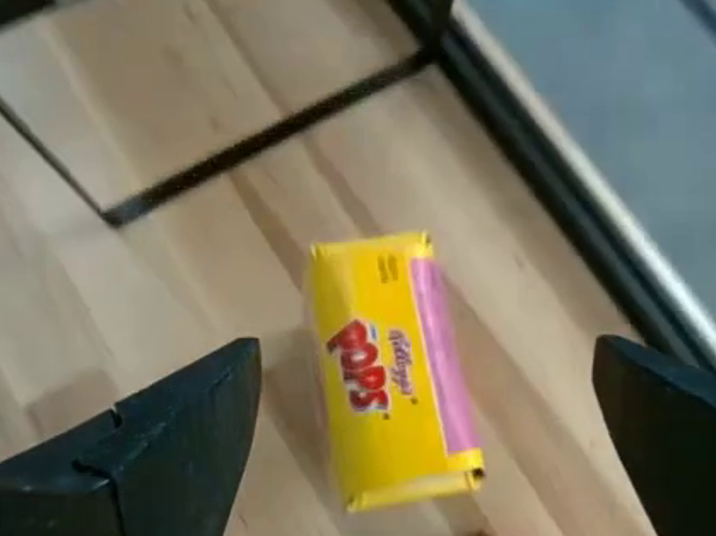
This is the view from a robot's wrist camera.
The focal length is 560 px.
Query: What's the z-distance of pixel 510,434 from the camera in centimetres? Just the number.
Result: 27.7
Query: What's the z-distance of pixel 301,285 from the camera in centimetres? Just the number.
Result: 28.8
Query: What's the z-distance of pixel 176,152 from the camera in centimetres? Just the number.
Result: 30.1
